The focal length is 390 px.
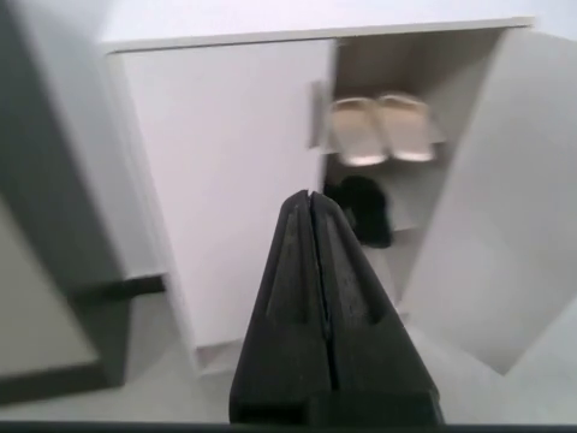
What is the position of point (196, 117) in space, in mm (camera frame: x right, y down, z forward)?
(-106, -114, 450)

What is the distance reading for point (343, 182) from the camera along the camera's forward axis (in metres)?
0.79

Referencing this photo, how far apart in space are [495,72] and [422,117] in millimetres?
141

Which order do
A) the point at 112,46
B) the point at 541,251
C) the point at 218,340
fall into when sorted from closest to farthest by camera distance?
the point at 112,46, the point at 541,251, the point at 218,340

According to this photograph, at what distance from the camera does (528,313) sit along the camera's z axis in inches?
23.99

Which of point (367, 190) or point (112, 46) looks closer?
point (112, 46)

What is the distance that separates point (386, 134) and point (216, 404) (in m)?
0.64

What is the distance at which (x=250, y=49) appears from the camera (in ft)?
1.36

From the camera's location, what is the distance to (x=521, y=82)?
483 mm

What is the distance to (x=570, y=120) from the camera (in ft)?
1.51

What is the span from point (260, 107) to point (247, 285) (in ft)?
1.07

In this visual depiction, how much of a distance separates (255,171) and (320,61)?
0.16 meters

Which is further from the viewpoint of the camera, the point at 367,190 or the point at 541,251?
the point at 367,190

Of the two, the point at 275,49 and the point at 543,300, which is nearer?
the point at 275,49

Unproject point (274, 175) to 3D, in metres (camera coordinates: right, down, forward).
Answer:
(-0.019, -0.055, 0.526)

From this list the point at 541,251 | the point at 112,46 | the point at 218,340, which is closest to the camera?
the point at 112,46

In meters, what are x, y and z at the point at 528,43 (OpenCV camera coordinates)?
(0.276, -0.199, 0.462)

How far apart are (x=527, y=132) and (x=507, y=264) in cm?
20.4

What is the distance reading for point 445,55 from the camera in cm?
59.8

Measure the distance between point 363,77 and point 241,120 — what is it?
0.35m

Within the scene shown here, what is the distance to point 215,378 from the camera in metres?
0.85

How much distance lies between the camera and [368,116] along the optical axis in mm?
607

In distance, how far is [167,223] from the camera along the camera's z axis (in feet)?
1.78
